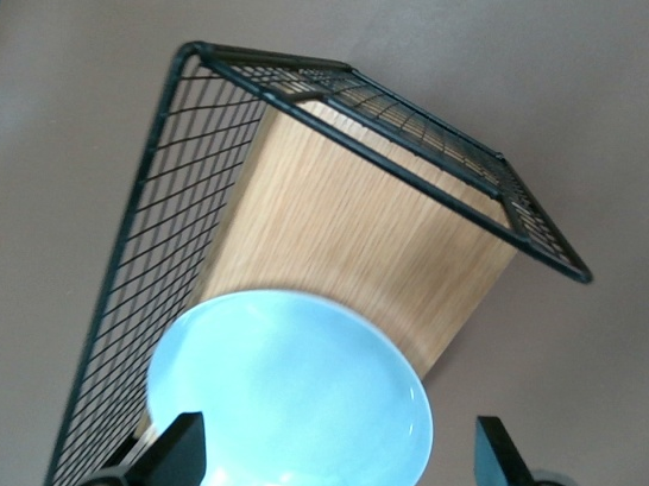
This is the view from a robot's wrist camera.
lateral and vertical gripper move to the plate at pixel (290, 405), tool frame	left 0.044 m, down 0.054 m
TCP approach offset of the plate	0.135 m
